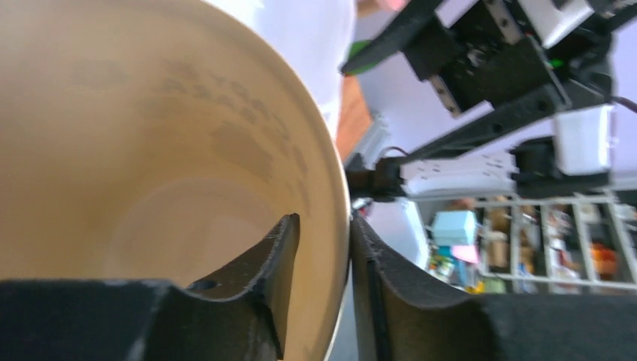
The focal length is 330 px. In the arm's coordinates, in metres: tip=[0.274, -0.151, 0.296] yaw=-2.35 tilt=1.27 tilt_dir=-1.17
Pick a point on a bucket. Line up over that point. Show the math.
Bucket: pixel (167, 147)
Where the gripper would land: (208, 226)
Gap right in the picture ≈ -0.028 m
Gap up in the picture ≈ 0.045 m
Picture right, in the arm's axes = (cos(yaw), sin(yaw)) = (cos(-2.35), sin(-2.35)) = (-0.703, -0.711)
Picture up, in the arm's axes = (-sin(yaw), cos(yaw)) = (0.711, -0.703)
Move = gap right × picture right + gap up × picture up = -0.028 × (-0.703, -0.711) + 0.045 × (0.711, -0.703) = (0.052, -0.012) m
Target = tip + move = (0.274, -0.151) + (0.052, -0.012) = (0.326, -0.163) m
Distance to move = √(0.052² + (-0.012)²) = 0.053 m
Lined up to begin with (within 0.02 m)? 0.053 ≥ 0.02, so no
